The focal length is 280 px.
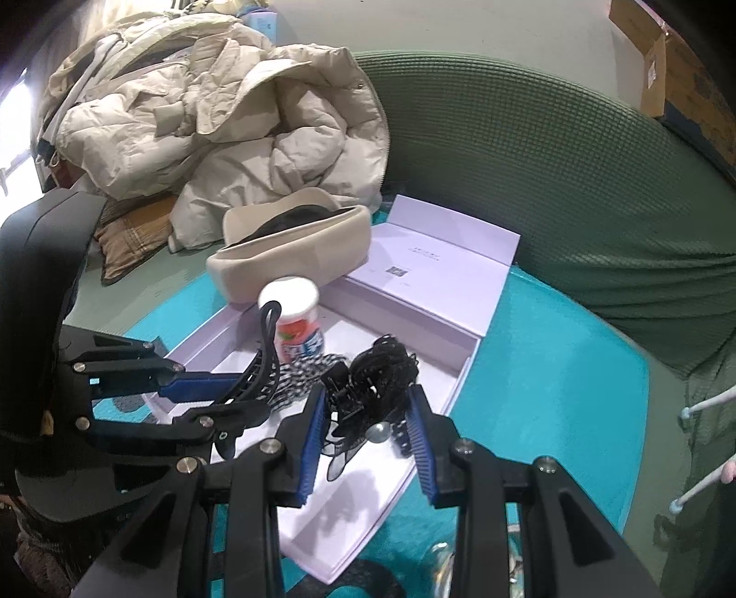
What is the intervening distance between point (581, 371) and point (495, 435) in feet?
0.469

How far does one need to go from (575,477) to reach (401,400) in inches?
8.84

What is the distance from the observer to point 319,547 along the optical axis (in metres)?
0.158

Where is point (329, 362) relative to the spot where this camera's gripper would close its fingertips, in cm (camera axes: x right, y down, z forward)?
(-3.2, 0.0, 11.1)

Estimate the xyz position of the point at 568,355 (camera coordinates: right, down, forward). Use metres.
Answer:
(0.240, 0.043, 0.270)

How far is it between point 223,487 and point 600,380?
364mm

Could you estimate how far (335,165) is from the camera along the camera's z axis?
42.4 centimetres

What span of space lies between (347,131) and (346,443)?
516 mm

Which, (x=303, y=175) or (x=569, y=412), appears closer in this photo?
(x=569, y=412)

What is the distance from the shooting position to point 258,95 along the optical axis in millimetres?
374

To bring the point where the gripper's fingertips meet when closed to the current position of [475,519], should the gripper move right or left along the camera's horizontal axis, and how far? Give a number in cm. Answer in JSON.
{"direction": "right", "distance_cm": 2.4}

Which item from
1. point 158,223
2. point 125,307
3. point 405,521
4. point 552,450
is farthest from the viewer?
point 158,223

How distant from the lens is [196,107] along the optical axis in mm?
326

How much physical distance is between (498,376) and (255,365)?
22.9cm

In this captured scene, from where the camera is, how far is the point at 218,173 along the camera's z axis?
393mm

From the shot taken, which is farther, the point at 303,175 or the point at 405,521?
the point at 303,175

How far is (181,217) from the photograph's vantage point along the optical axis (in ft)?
1.306

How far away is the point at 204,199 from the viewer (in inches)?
15.66

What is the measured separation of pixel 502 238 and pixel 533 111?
0.206 meters

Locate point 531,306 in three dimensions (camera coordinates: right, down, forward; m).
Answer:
(0.219, -0.018, 0.327)

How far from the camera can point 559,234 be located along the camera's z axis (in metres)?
0.335

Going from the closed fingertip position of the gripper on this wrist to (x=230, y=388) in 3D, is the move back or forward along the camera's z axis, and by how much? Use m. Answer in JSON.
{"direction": "forward", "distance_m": 0.024}

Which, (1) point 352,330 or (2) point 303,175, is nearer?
(1) point 352,330

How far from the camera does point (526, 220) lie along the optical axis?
0.360 m

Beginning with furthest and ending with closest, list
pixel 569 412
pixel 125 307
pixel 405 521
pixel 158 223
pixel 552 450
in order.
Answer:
pixel 158 223 → pixel 125 307 → pixel 569 412 → pixel 552 450 → pixel 405 521

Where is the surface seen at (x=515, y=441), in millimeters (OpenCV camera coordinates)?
(137, 111, 215)

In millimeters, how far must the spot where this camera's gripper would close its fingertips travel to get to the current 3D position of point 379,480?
114
